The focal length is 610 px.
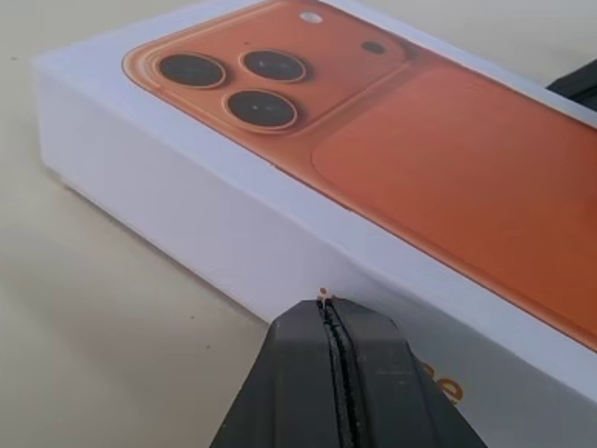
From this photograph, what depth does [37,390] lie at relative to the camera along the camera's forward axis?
0.099 metres

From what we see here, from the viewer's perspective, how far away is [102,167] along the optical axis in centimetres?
12.6

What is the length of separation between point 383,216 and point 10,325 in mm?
70

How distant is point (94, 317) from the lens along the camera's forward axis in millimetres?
113

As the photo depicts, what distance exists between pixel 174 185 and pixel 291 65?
4.5 cm

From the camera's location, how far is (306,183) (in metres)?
0.108

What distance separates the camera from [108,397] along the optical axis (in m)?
0.101

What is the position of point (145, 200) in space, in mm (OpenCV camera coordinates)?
(-31, -5, 122)

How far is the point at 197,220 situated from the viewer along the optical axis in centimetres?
11.5

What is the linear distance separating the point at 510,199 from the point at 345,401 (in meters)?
0.067

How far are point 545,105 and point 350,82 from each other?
48 mm

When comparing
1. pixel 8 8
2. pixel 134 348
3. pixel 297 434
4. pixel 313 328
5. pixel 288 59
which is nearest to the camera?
pixel 297 434

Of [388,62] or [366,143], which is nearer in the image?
[366,143]

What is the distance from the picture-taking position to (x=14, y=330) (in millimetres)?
107

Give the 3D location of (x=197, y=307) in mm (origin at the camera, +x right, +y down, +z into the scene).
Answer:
(-20, 17, 121)

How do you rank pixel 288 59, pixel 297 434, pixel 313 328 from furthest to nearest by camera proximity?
1. pixel 288 59
2. pixel 313 328
3. pixel 297 434

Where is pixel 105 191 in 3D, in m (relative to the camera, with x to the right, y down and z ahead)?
(-0.042, -0.007, 0.129)

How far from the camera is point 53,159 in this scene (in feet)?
0.445

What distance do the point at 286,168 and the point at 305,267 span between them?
0.019 m

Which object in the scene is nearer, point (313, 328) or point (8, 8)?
point (313, 328)

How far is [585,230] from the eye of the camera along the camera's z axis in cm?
11.6

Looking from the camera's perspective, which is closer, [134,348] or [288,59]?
[134,348]
